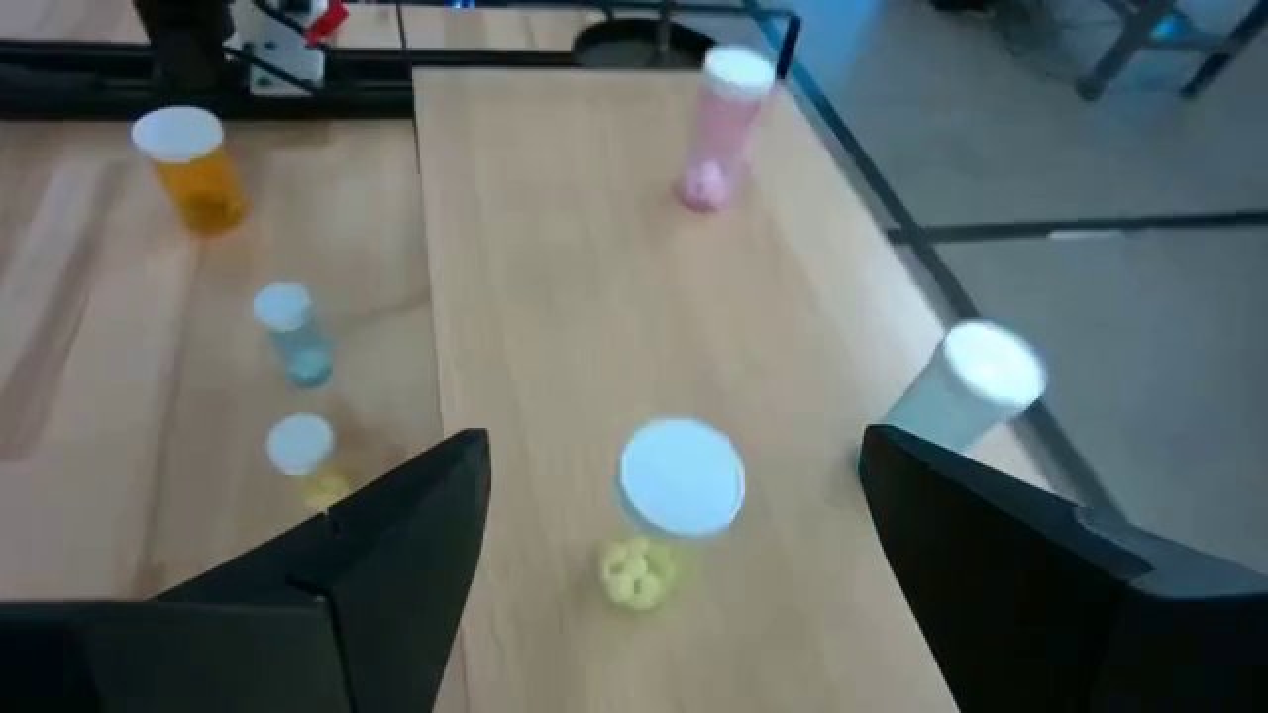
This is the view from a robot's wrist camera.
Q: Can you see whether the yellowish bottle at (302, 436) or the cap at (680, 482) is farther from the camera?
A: The yellowish bottle
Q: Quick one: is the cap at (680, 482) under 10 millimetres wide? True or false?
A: False
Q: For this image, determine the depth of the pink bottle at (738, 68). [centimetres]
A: 23.8 centimetres
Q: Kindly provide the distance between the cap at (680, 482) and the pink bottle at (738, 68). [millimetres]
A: 172 millimetres
